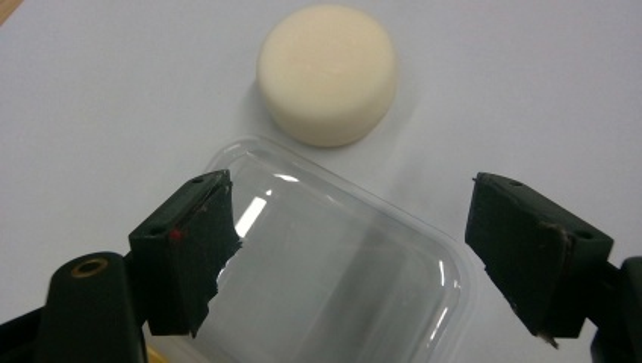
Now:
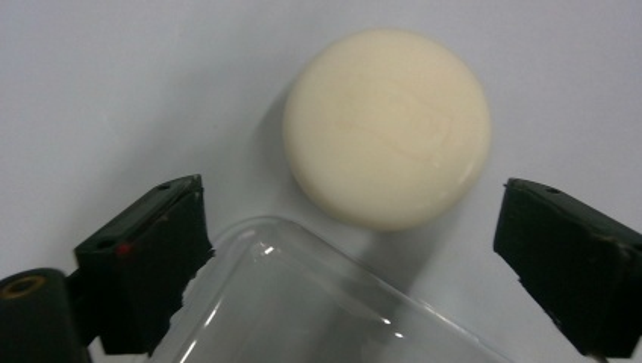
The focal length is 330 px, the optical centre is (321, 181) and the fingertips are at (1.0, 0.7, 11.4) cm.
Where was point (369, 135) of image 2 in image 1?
[308, 65]
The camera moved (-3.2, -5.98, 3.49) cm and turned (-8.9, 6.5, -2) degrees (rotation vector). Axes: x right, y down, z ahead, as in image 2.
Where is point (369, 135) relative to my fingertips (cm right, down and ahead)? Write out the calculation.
Same point in image 1: (308, 65)
Lens distortion: small
Corrected for the turn = (308, 65) rotated by (8.9, -6.5, 2) degrees = (273, 1)
Shift in y = 1 - 135 = -134 px
Pixels from centre = 1 - 181 = -180 px
Depth = (focal length * move down - pixels from centre * move ahead) / shift = (330 * (-5.98) - (-180) * 3.49) / (-134) = (-1973.4 - (-628.2)) / (-134) = -1345.2 / (-134) = 10.0 cm
Right of the camera = (x - centre x) * depth / focal length = (369 - 321) * 10.0 / 330 = 1.5 cm
Down from the camera = (y - centre y) * depth / focal length = (135 - 181) * 10.0 / 330 = -1.4 cm
Offset = (right, down, depth) - fingertips = (1.5, -1.4, 10.0) - (1.0, 0.7, 11.4) = (0.5, -2.1, -1.4) cm
Between the fingers? no
